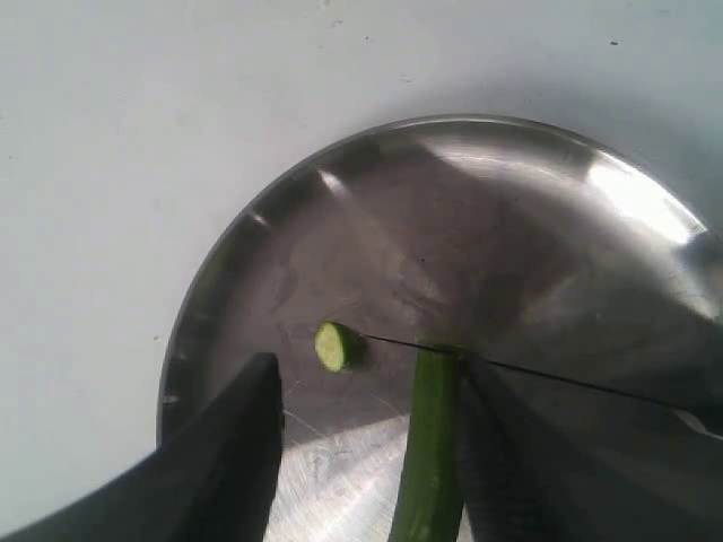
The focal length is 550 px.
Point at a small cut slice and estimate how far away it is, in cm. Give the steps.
Location: (333, 346)
Opposite edges: (315, 334), (357, 360)
Size in the image = sqrt((357 - 315)^2 + (360 - 334)^2) = 49 px
Real size ≈ 2.2 cm
Depth = focal length * real size / size in the image = 550 * 2.2 / 49 = 24.7 cm
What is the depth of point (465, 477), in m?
0.11
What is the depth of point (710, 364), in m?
0.22
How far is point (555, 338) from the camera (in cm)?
24.1
